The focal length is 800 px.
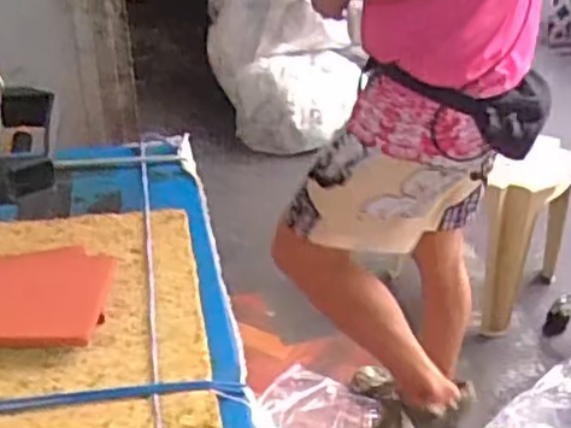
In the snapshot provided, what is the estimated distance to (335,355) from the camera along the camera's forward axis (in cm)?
215.0

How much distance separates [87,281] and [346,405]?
60.14 inches

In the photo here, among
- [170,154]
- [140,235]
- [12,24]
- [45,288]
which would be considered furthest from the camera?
[12,24]

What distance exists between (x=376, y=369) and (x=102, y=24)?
1.11 meters

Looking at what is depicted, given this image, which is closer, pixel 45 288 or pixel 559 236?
pixel 45 288

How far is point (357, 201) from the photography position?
1.47m

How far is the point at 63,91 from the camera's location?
1.50 metres

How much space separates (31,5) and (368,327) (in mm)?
855

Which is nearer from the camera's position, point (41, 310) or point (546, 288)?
point (41, 310)

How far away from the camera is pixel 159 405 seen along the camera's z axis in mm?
480

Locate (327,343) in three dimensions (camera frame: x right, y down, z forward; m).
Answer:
(0.116, 0.357, 2.184)

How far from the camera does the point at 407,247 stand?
5.362ft

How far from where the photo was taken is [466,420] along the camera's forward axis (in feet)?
6.38

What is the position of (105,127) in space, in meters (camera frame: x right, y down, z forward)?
(-0.342, -0.165, 1.562)

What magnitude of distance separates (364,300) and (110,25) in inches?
27.75

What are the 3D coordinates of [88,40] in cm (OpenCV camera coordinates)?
(-34.3, -30.3, 144.2)

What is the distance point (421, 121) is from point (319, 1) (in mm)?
310

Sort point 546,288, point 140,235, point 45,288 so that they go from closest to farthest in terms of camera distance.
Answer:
point 45,288
point 140,235
point 546,288

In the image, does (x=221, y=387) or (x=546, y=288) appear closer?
(x=221, y=387)

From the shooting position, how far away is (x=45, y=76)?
1.46 meters

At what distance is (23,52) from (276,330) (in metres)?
1.20

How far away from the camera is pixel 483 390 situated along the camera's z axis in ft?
6.73

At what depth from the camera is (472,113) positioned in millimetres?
1384
